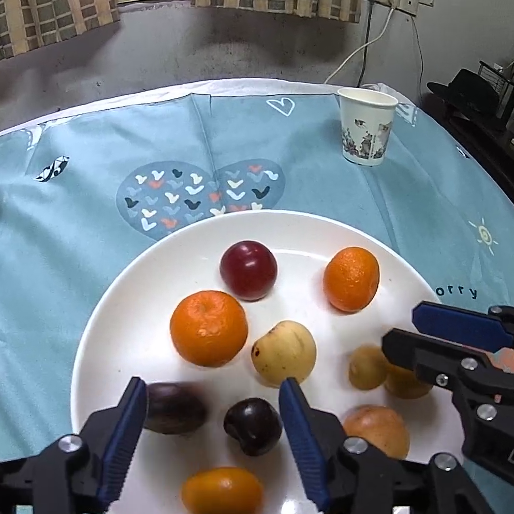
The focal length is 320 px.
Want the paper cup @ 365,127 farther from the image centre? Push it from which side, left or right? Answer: Left.
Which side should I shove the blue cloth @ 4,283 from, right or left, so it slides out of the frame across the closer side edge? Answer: Right.
